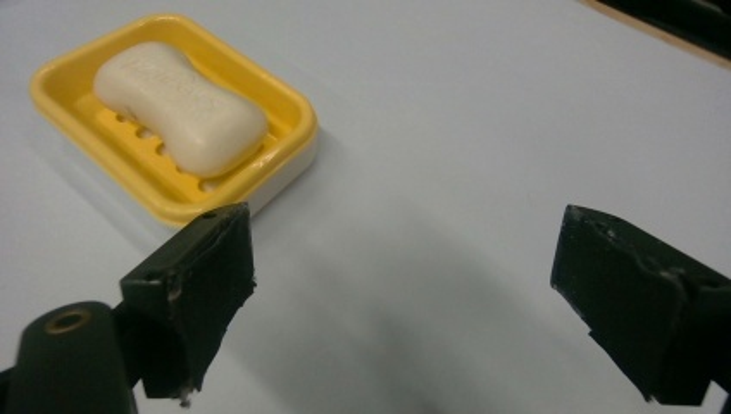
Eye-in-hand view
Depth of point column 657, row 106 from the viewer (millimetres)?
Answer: 283 millimetres
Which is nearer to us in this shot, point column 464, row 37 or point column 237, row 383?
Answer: Point column 237, row 383
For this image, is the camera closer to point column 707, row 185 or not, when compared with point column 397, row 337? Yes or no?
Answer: No
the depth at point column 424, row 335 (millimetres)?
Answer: 179 millimetres
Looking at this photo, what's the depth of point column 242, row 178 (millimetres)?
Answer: 169 millimetres
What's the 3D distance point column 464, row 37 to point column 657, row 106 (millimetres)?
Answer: 156 millimetres
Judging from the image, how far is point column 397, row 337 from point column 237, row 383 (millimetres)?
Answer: 74 millimetres
